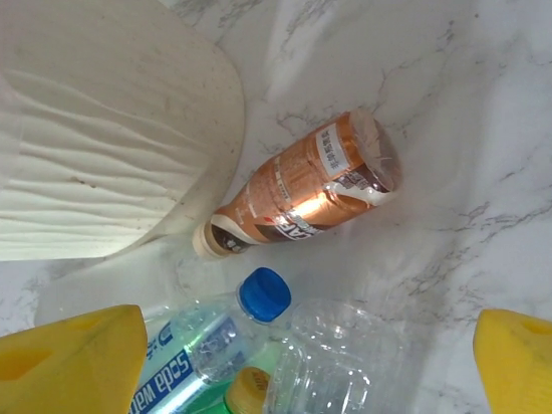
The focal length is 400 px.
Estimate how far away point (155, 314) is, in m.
0.28
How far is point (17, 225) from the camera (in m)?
0.22
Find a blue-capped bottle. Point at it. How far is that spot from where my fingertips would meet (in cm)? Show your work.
Where the fingertips would meet: pixel (310, 328), depth ≈ 9.3 cm
Blue-capped bottle: pixel (220, 336), depth ≈ 26.0 cm
Forward = object depth − fingertip depth = 26.0 − 9.3 = 16.7 cm
Right of the fingertips ≈ -5.9 cm
Down from the fingertips ≈ 7.0 cm
Total distance = √(forward² + right² + down²) = √(16.7² + (-5.9)² + 7.0²) = 19.0 cm
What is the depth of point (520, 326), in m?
0.08
